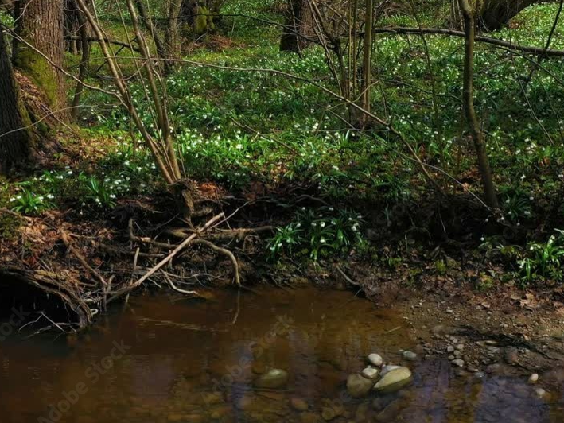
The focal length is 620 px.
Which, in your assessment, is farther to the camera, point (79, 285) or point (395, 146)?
point (395, 146)

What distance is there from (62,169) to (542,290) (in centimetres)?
544

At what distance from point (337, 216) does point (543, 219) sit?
6.77ft

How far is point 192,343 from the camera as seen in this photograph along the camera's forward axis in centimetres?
539

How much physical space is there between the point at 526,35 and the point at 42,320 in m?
10.6

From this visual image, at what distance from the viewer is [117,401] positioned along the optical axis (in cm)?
464

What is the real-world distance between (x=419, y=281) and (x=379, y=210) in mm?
976

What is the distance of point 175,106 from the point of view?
9.44 metres

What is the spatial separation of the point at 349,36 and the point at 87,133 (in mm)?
3728

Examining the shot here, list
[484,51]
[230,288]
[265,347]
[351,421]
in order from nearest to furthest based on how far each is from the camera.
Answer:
[351,421] < [265,347] < [230,288] < [484,51]

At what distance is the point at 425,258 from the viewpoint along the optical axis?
626cm

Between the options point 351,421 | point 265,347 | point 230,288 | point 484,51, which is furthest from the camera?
point 484,51

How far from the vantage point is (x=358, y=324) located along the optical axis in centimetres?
556

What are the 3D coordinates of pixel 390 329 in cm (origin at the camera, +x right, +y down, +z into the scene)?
(95, 103, 544)

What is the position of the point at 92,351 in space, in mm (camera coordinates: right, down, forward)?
(-1608, 1193, 5313)

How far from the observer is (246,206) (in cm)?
695

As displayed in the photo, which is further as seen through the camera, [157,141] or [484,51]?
[484,51]

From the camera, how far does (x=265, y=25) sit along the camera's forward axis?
823 inches

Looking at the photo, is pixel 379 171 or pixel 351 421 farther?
pixel 379 171

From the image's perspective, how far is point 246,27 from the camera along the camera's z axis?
69.3 feet

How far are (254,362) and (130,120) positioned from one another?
11.4 ft

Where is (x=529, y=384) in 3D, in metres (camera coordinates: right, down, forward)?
(1.80, 1.26, 4.53)

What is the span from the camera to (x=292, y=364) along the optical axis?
16.5 feet
